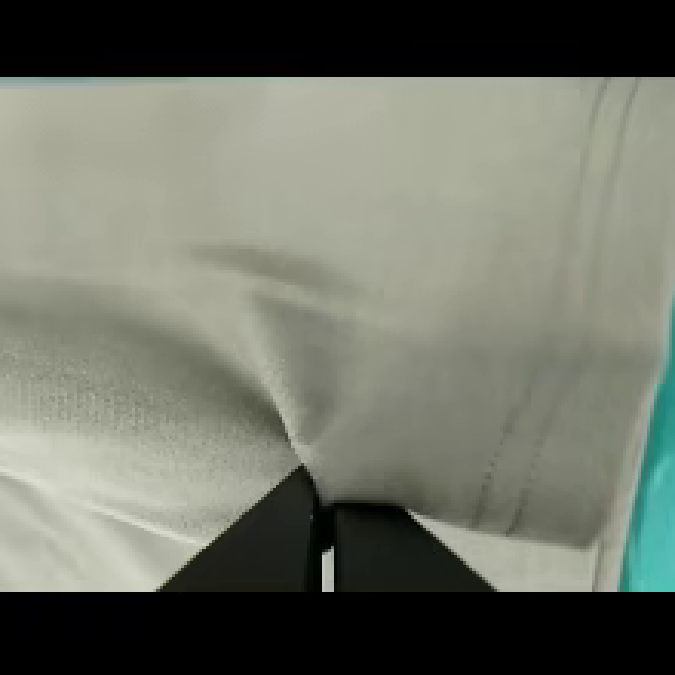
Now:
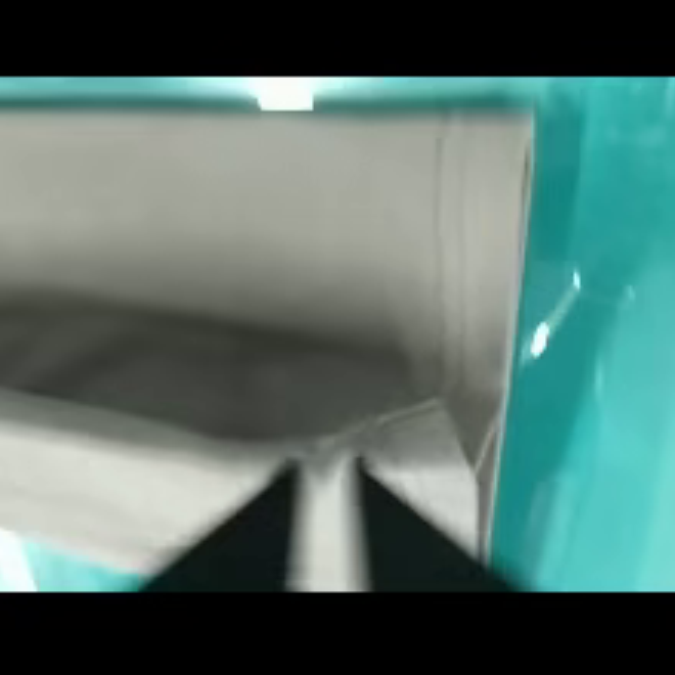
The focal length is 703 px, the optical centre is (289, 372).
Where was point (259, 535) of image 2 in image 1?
on the gripper
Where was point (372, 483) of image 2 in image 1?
on the gripper
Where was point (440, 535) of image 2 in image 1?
on the gripper
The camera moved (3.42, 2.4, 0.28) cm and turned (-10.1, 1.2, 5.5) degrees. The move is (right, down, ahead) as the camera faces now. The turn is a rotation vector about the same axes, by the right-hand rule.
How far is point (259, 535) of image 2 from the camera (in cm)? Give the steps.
In image 1: it moves with the camera, so can't triangulate
Depth ≈ 12.2 cm
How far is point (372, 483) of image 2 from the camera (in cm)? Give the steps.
In image 1: it moves with the camera, so can't triangulate
Depth ≈ 14.7 cm
